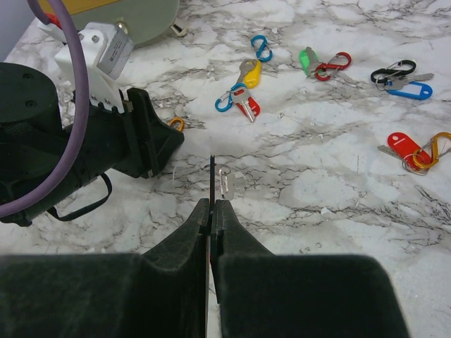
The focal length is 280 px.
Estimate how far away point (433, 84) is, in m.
0.315
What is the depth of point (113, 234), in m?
0.361
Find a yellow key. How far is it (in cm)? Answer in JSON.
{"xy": [251, 80], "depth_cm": 38.7}
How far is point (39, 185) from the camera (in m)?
0.194
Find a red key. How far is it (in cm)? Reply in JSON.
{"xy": [399, 142], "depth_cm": 29.8}
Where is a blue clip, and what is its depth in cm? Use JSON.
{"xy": [258, 51], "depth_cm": 40.1}
